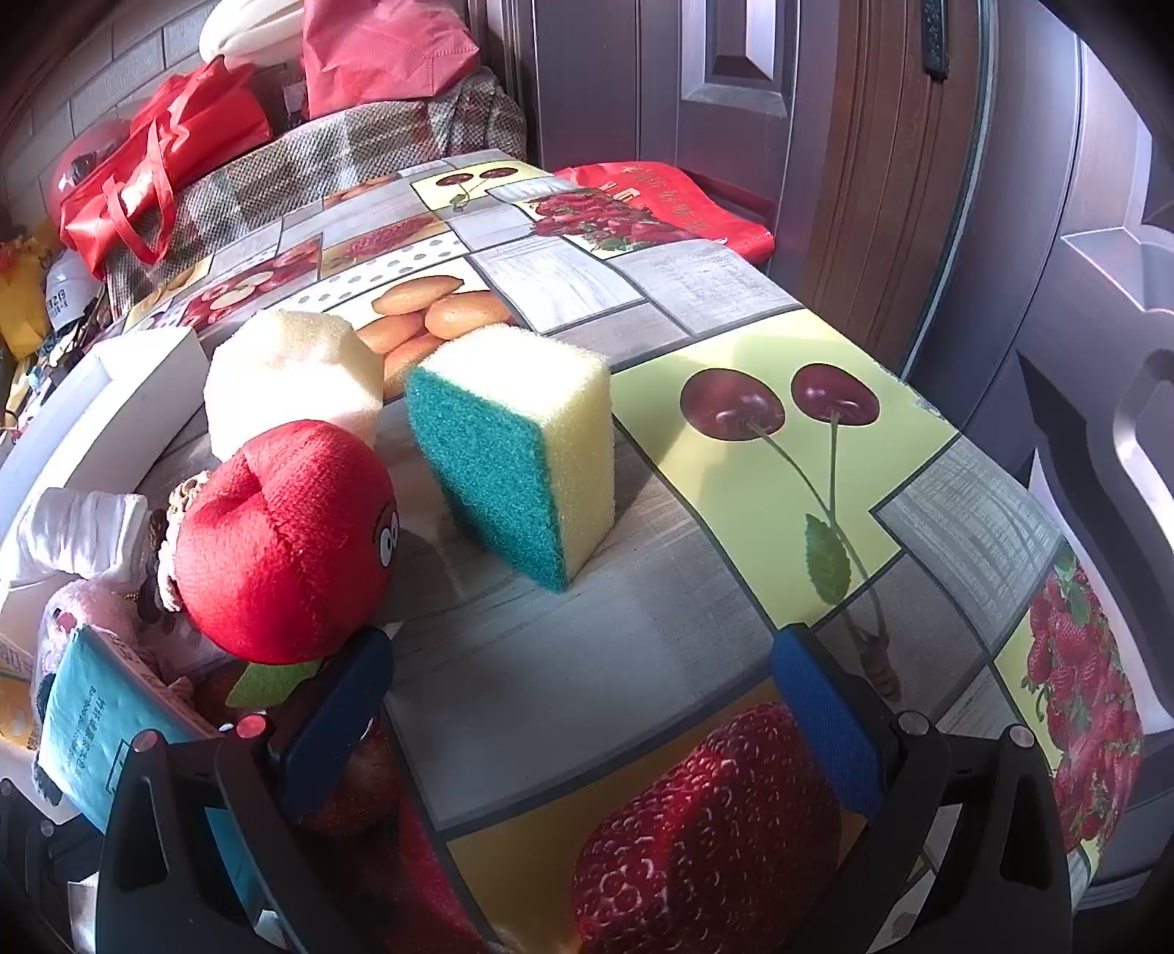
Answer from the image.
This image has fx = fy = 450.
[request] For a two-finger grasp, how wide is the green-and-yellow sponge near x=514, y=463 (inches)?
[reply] Maybe 1.9 in.
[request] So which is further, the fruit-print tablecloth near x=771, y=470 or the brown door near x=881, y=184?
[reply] The brown door, by depth.
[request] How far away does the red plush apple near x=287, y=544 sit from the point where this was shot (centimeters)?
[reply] About 7.9 cm.
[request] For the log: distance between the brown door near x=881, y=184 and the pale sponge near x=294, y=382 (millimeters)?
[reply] The distance is about 348 mm.
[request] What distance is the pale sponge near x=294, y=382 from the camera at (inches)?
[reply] Somewhere near 4.1 in.
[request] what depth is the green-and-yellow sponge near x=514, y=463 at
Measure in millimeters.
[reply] Its depth is about 89 mm.
